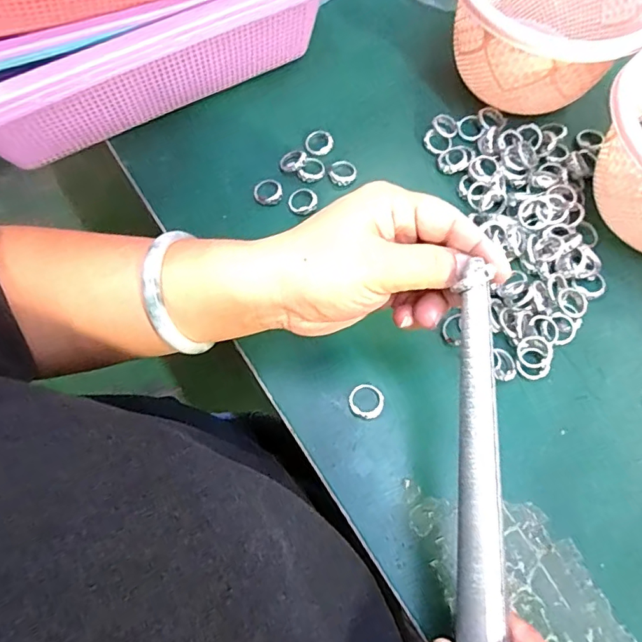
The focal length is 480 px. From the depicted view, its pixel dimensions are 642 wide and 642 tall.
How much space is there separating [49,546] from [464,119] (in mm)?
377

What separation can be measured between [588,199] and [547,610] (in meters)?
0.279

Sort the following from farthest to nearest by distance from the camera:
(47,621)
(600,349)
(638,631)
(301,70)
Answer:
(301,70) → (600,349) → (638,631) → (47,621)

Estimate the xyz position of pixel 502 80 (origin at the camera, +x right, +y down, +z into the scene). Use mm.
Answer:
(131, -174, 345)

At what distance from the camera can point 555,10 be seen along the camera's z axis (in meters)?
0.398

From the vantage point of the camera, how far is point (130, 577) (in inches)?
5.92

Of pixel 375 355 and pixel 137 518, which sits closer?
pixel 137 518

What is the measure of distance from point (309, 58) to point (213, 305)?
26.3 centimetres

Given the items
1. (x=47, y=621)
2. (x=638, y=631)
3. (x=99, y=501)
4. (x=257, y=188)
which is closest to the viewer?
(x=47, y=621)

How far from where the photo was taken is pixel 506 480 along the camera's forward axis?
29.0 cm

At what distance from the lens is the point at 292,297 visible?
22.8 cm

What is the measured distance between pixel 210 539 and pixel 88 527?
42mm

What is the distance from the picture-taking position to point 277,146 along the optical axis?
0.368m

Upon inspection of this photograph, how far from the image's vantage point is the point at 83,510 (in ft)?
0.502

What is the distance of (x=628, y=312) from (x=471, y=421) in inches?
7.32

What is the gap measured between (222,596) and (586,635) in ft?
0.716

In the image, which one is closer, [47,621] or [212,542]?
[47,621]

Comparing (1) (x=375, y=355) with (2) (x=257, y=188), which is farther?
(2) (x=257, y=188)

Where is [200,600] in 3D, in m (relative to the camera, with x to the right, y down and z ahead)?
(-0.040, 0.092, 0.159)

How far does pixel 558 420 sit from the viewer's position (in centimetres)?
30.2

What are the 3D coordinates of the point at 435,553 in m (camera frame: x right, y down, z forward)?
(0.066, 0.134, 0.276)

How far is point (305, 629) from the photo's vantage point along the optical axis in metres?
0.197

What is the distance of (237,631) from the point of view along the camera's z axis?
0.535 feet
